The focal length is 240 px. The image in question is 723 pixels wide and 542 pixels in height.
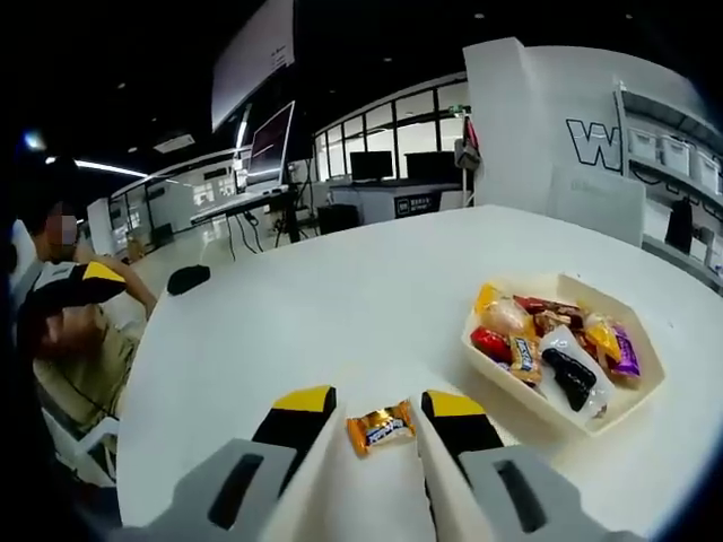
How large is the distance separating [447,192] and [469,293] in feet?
7.410

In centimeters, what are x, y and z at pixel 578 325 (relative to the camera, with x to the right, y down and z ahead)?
(19.1, 4.0, 16.1)

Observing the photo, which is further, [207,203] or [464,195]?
[207,203]

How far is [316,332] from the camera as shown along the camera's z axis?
230 mm

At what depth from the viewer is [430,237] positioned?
0.497 metres

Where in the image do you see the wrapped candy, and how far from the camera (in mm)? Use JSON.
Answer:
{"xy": [381, 428], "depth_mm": 124}

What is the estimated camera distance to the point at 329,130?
15.377ft

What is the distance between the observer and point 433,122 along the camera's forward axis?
3048 millimetres

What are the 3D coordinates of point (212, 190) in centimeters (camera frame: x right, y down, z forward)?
(-383.9, -219.6, 431.6)

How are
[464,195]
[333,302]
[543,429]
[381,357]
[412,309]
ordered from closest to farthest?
1. [543,429]
2. [381,357]
3. [412,309]
4. [333,302]
5. [464,195]

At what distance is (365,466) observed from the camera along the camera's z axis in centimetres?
10.8

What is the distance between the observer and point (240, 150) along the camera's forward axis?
14.717 feet

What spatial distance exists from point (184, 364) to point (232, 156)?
20.479 feet

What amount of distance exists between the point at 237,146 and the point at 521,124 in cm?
587.9

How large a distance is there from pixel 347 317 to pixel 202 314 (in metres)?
0.213

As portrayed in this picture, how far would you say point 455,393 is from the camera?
0.500 ft

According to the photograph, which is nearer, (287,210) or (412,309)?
(412,309)

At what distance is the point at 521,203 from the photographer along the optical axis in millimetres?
2020

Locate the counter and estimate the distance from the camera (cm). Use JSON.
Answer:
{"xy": [293, 328], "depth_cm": 23.8}
